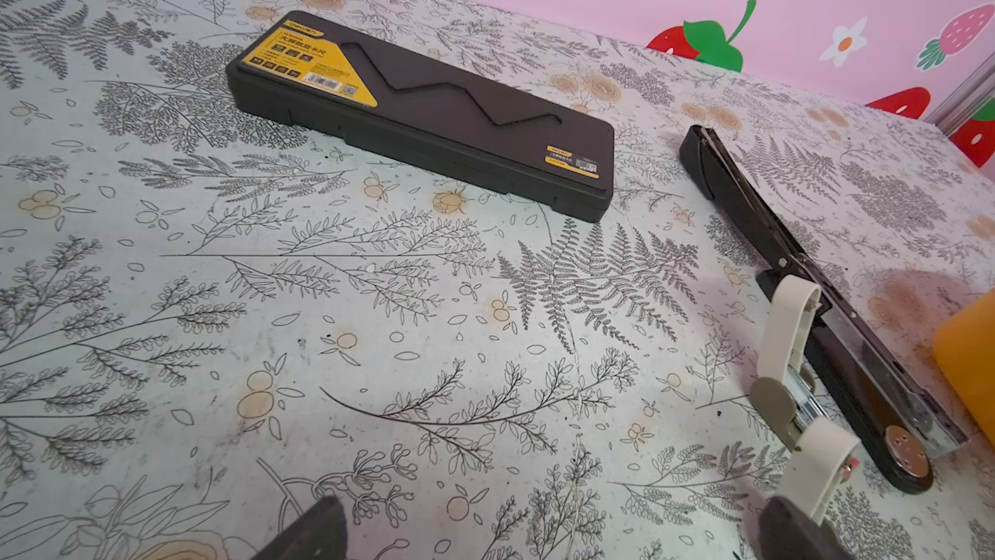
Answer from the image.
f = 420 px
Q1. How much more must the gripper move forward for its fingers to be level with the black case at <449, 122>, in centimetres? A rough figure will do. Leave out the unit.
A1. 23

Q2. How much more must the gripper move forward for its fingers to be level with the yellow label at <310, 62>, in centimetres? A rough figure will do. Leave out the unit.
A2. 24

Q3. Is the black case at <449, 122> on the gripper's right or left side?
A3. left

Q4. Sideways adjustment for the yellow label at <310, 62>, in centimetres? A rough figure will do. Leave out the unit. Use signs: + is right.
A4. -15

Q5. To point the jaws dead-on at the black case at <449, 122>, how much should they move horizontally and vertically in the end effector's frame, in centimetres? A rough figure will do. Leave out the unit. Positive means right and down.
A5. (-7, -5)

